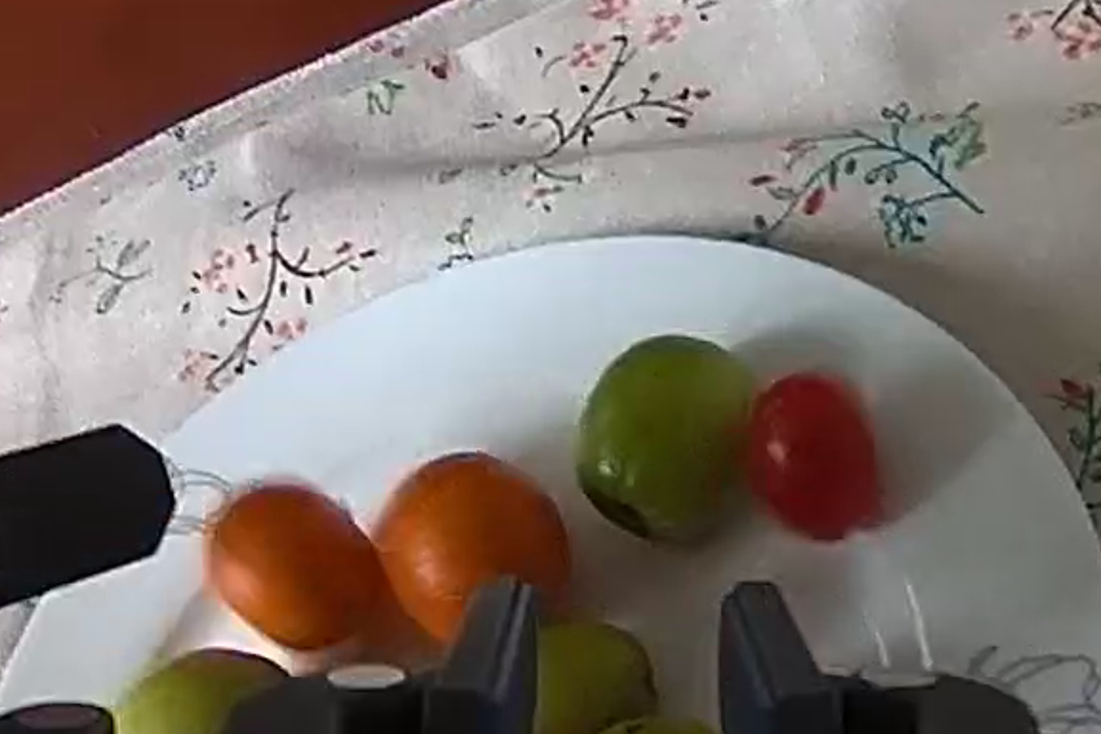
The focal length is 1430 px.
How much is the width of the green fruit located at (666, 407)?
2.6cm
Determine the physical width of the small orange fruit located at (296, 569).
3.1cm
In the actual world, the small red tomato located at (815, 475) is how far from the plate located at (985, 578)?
3.1cm
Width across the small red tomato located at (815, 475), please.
2.0cm
